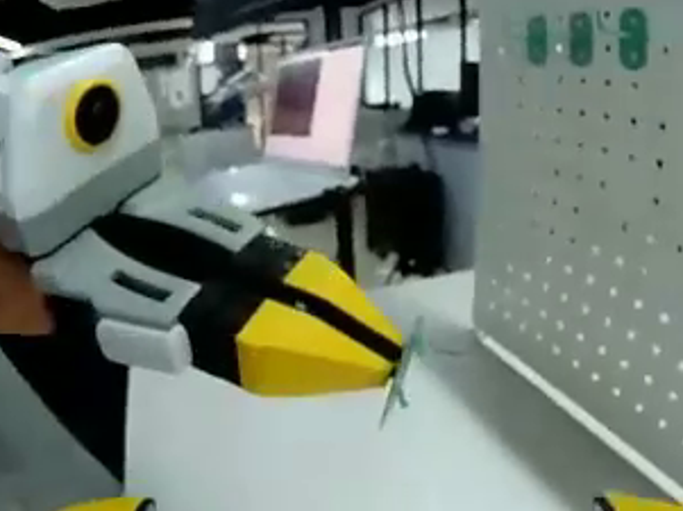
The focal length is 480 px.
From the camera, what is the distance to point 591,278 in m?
0.35

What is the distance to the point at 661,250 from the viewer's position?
0.28 m

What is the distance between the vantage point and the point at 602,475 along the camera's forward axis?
30.2cm

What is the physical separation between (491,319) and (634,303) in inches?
7.83

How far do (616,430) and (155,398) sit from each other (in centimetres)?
42.4

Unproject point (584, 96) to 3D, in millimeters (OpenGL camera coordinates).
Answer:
(183, 124, -319)

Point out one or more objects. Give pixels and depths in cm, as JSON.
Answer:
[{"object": "hook", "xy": [402, 371], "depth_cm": 14.9}]

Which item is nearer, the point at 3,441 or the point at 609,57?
the point at 3,441

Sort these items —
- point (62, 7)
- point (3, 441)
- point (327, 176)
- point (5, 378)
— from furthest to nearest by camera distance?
1. point (62, 7)
2. point (327, 176)
3. point (5, 378)
4. point (3, 441)

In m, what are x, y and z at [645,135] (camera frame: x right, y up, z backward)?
(0.204, 0.085, -0.272)

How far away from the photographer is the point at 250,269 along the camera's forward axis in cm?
16.7

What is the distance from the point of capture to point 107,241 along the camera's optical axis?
0.578 ft

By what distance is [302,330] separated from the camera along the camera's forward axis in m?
0.15

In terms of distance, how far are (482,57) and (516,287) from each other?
0.749 ft

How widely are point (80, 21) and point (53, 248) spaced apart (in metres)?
6.29

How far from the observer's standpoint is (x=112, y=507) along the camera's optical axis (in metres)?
0.09

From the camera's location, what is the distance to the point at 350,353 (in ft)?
0.47

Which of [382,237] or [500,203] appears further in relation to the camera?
[382,237]
